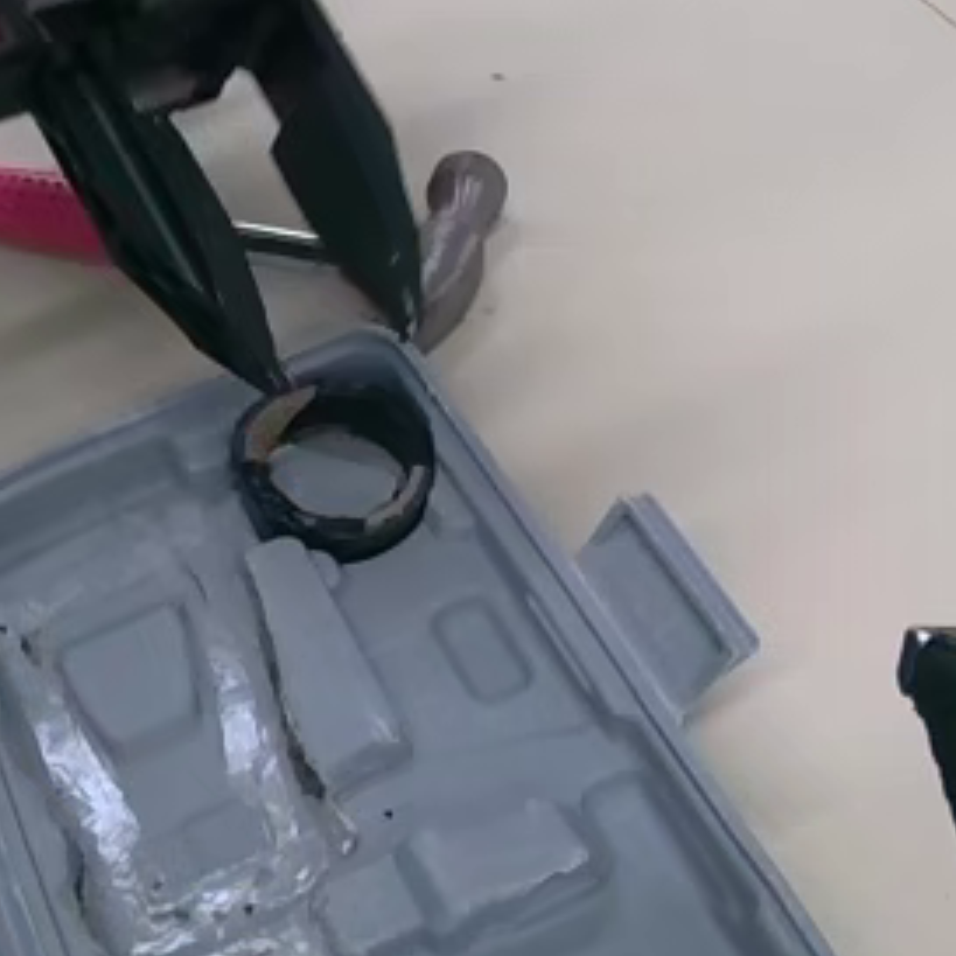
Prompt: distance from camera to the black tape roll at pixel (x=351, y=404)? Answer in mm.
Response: approximately 309 mm

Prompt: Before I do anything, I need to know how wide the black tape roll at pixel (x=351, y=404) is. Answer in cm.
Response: approximately 4.4 cm

